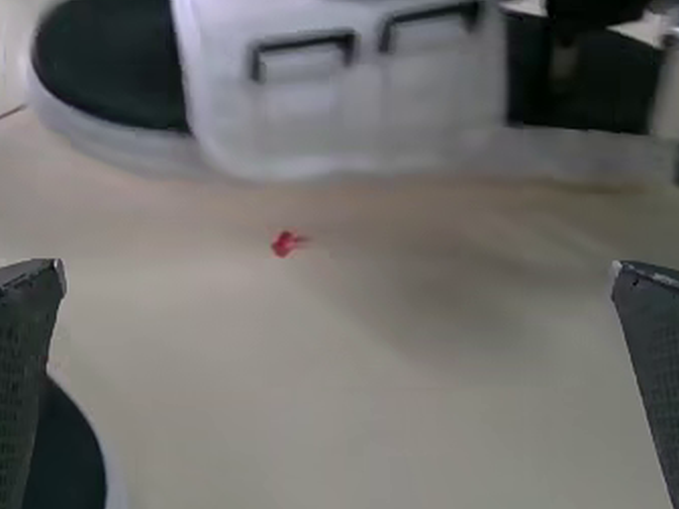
Along the viewing direction, how far away is the spot at (41, 356)? Use m. 0.091 metres
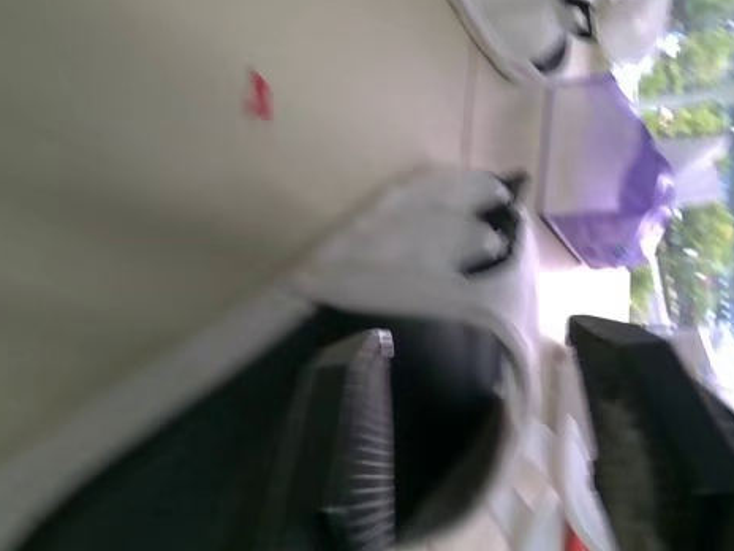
Along the viewing direction, how far away is the spot at (87, 182)? Use m. 0.134 metres
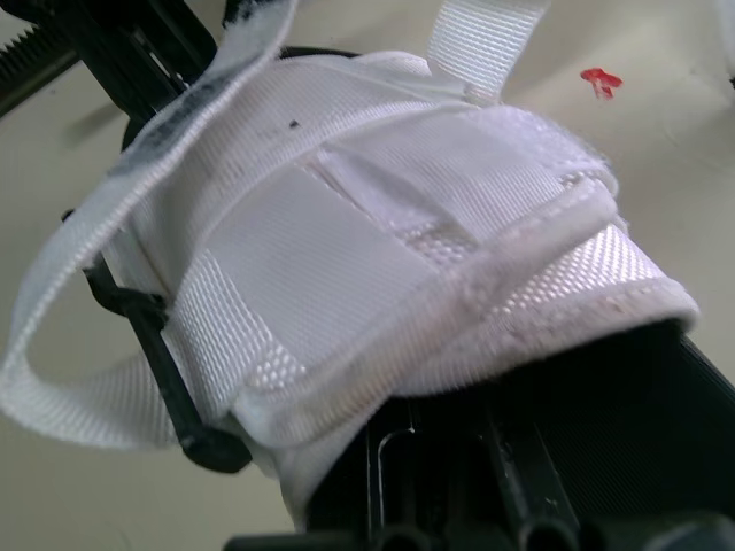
Along the viewing direction, how far away is the spot at (702, 431)? Use m. 0.070 metres
